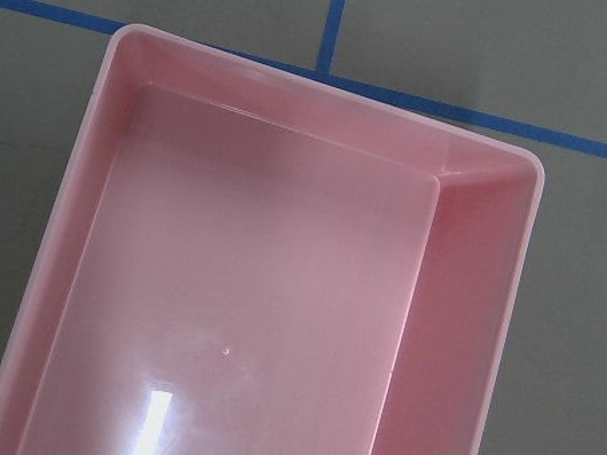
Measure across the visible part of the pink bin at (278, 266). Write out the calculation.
True span ≈ 24.6 cm
Edges: (42, 241), (492, 387)
Span in pixels = sqrt((492 - 42)^2 + (387 - 241)^2) = 473 px
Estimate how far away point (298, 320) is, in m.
0.419
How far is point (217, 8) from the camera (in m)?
0.435
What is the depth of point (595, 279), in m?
0.443
